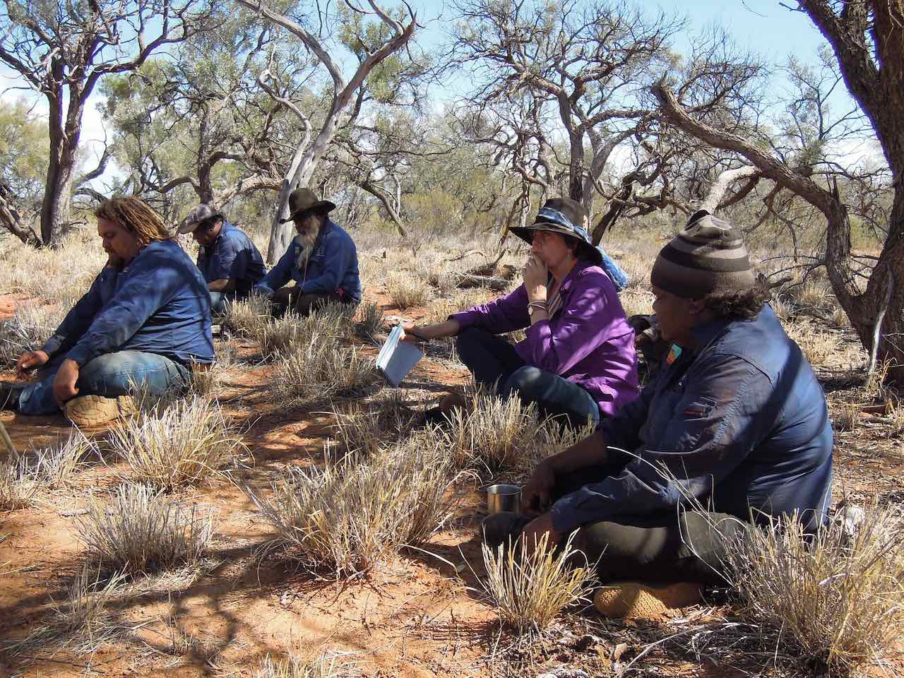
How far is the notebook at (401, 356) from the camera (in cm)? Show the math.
Edge pixels: (415, 343), (386, 380)
Real span ≈ 26.6 cm
Span in the image = √((415 − 386)² + (380 − 343)²) = 47 px
Focal length ≈ 760 px
Distance = focal length × real span / span in the image = 760 × 26.6 / 47 = 430.1 cm
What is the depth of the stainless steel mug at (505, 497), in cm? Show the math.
Edge pixels: (486, 498), (520, 498)
Real span ≈ 14.8 cm
Span in the image = 520 − 486 = 34 px
Distance = focal length × real span / span in the image = 760 × 14.8 / 34 = 330.8 cm
